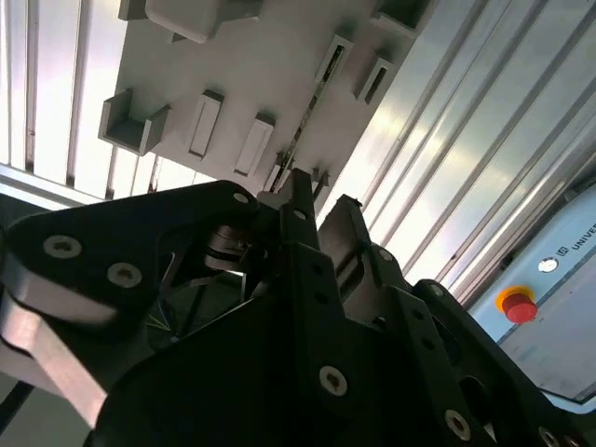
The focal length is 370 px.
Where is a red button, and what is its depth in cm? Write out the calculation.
Pixel: (520, 309)
Edges: (507, 297), (530, 320)
Apparent size = sqrt((530 - 507)^2 + (320 - 297)^2) = 33 px
True size ≈ 3.0 cm
Distance from the camera = focal length * true size / apparent size = 370 * 3.0 / 33 = 33.6 cm
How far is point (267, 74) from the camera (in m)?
0.296
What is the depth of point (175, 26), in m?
0.159
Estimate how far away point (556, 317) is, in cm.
38.6
